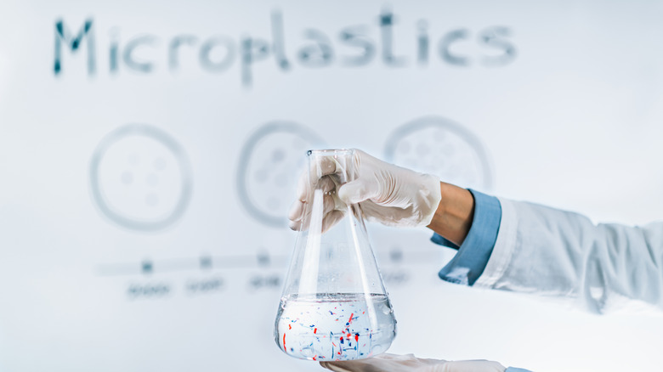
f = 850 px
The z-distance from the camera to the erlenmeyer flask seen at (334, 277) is 636 millimetres.
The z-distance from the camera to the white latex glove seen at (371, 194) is 731 millimetres.
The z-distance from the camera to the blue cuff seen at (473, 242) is 798 millimetres.
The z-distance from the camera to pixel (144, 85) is 1126 millimetres.
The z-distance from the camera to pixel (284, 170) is 1147 millimetres.
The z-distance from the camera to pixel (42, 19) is 1100 millimetres.
